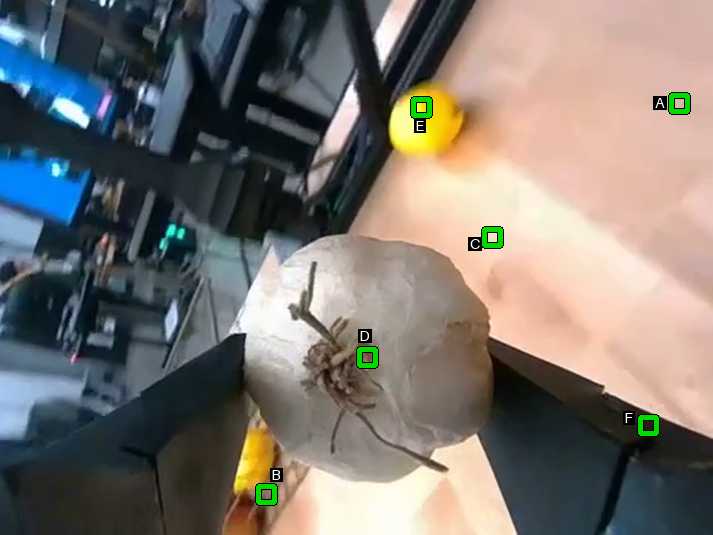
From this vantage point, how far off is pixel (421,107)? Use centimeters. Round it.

40

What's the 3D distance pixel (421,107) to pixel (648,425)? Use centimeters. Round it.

37

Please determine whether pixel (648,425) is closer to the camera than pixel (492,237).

yes

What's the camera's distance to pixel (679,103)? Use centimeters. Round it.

26

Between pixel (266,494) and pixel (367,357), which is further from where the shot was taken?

pixel (266,494)

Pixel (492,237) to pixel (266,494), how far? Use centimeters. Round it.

41

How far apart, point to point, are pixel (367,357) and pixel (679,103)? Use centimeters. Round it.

27

